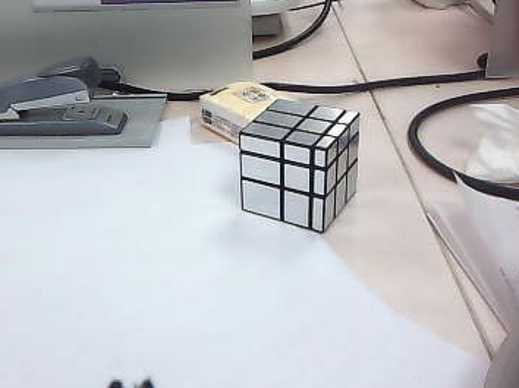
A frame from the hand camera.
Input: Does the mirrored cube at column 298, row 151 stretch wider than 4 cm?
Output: yes
